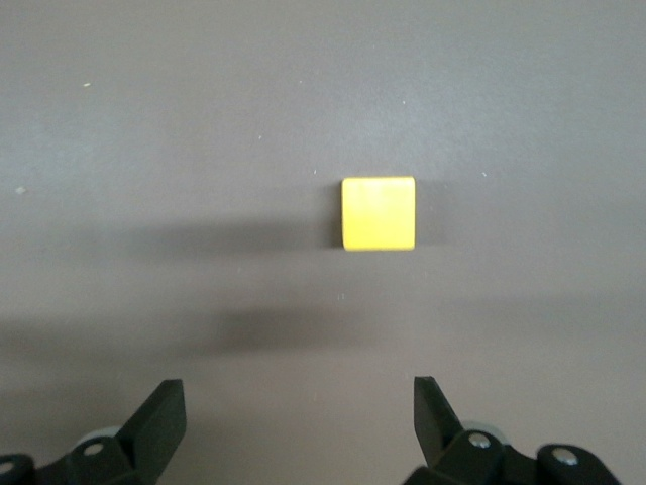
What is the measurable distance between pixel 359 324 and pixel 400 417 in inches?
3.59

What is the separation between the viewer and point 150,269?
325 mm

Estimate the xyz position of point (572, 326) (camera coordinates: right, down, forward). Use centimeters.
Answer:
(20.4, 6.8, 31.9)

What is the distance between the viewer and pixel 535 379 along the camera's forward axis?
1.074 feet

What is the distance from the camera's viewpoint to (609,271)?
1.022ft

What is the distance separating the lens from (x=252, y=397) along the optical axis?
1.111 ft

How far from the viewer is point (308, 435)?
0.342m

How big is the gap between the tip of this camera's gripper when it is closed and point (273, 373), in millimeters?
181

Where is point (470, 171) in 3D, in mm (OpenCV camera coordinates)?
(113, -57, 304)

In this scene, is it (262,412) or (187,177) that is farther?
(262,412)

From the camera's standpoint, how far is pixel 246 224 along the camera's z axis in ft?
1.038

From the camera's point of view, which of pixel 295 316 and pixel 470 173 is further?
pixel 295 316

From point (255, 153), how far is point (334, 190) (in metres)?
0.069

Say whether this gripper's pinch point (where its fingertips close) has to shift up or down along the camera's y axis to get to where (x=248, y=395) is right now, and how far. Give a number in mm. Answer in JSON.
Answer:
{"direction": "down", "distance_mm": 72}

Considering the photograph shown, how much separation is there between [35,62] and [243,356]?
0.286m

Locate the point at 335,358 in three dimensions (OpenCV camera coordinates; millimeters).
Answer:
(9, 96, 331)

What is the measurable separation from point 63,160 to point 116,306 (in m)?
0.127

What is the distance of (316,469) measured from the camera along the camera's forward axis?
1.137 ft

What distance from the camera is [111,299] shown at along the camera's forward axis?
0.330 m

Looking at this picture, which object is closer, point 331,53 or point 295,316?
point 331,53

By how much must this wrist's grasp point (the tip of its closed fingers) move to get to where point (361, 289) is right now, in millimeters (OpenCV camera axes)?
(41, -23, 157)

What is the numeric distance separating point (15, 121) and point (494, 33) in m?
0.379

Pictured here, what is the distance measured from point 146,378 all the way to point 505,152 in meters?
0.353

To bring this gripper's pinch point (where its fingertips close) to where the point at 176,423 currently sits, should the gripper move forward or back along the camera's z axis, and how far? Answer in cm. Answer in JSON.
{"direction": "back", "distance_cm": 2.3}

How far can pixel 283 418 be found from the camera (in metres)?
0.340
